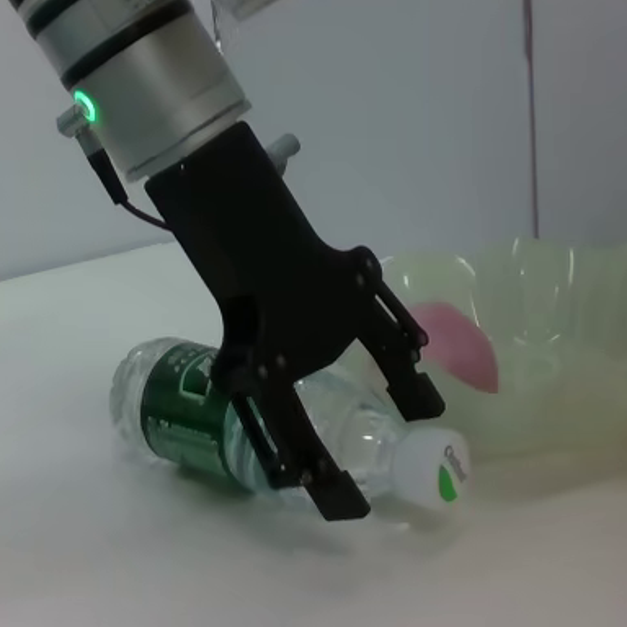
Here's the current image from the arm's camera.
Suppose a toss meant for the white cap at pixel (433, 456) hit the bottle at pixel (172, 415) instead. Did it go wide to the left or right of the target, as seen by the camera? left
To grab the bottle at pixel (172, 415) from the side while staying clear of the white cap at pixel (433, 456), approach from its left or right side, camera's view? left
